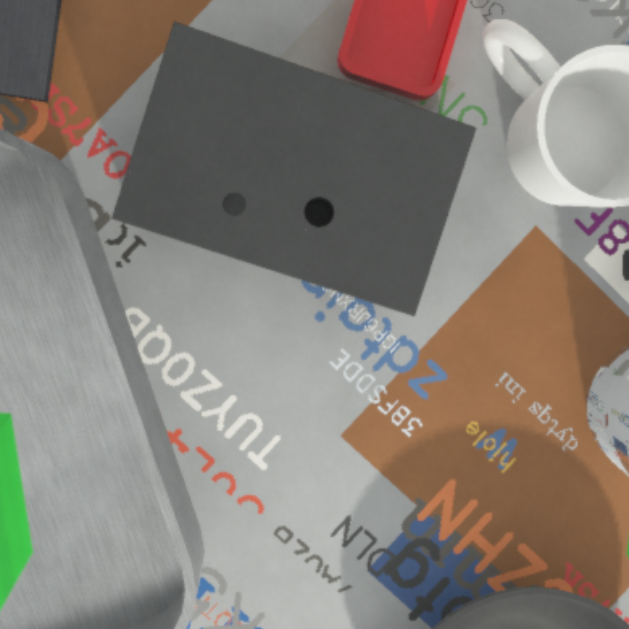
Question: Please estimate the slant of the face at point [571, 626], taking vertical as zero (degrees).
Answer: 54

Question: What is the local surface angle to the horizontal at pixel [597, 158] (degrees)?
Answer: 0

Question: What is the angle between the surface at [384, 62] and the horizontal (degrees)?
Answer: 0

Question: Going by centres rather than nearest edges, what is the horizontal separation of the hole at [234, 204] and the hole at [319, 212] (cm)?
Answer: 3.7

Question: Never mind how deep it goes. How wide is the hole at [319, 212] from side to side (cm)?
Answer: 1.3

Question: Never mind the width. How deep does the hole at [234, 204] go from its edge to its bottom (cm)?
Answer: 0.5

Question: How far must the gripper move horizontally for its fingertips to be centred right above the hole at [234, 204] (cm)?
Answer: 6.0

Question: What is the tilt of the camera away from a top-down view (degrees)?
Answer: 6

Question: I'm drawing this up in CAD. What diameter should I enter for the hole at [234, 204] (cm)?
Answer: 1.0

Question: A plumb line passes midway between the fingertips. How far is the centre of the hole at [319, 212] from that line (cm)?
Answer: 5.4

